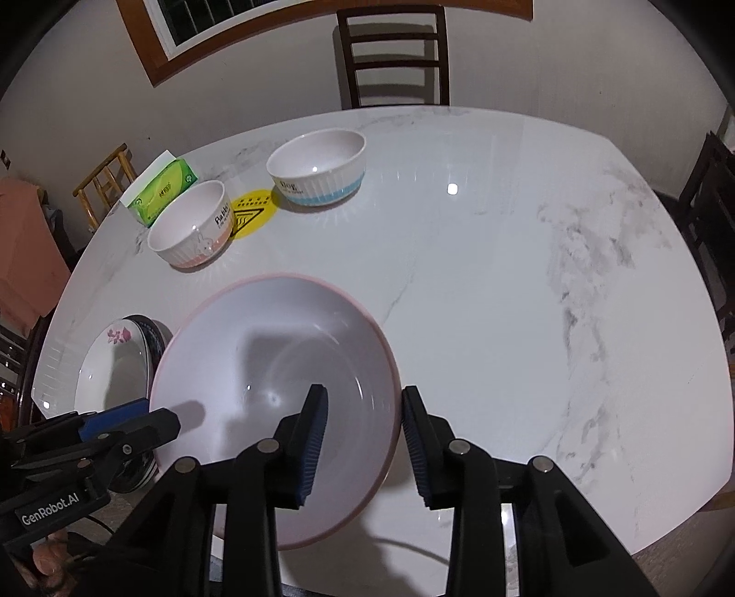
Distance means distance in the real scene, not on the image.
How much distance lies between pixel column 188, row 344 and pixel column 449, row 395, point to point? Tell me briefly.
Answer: Straight line: 18 cm.
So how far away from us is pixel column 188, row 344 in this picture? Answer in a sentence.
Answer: Pixel column 188, row 344 sits about 16 cm away.
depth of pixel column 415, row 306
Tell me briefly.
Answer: About 23 cm from the camera.
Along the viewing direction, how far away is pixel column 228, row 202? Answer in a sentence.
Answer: The depth is 27 cm.
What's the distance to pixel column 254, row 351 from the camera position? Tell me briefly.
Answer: Estimated at 18 cm.
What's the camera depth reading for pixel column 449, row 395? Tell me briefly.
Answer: About 19 cm.
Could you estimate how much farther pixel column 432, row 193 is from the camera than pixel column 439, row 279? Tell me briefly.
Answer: 6 cm behind.
